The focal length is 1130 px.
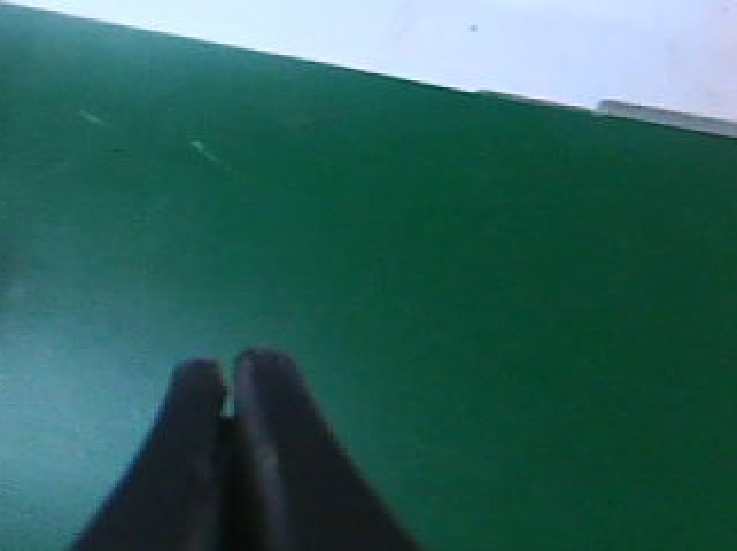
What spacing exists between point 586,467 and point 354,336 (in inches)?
2.47

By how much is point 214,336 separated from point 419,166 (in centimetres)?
7.1

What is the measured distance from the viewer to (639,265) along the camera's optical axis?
0.304 meters

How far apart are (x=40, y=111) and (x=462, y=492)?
0.145m

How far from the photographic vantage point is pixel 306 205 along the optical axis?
297 millimetres

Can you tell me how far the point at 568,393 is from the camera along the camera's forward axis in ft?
0.962

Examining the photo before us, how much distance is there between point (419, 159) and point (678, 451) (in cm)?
9.5

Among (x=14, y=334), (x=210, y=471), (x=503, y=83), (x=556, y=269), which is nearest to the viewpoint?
(x=210, y=471)

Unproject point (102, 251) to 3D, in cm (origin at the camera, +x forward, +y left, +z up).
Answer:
(28.6, 6.8, 0.6)

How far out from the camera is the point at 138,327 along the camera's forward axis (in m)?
0.283

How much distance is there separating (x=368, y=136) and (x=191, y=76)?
51 mm

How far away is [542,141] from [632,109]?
0.089 feet

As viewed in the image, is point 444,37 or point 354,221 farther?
point 444,37

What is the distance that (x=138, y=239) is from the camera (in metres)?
0.289

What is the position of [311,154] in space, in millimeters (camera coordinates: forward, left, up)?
(301, 15, 32)

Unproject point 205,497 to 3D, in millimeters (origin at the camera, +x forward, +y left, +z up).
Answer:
(87, 12, -17)

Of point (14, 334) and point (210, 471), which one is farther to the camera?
point (14, 334)

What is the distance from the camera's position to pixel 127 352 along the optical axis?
0.921 feet

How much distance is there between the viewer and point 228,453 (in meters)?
0.095

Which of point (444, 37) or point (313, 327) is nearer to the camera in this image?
point (313, 327)

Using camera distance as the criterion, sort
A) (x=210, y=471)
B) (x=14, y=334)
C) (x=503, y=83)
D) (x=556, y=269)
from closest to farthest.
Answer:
(x=210, y=471) < (x=14, y=334) < (x=556, y=269) < (x=503, y=83)

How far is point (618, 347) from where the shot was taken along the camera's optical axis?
29.8 cm

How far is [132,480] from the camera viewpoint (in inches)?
3.50
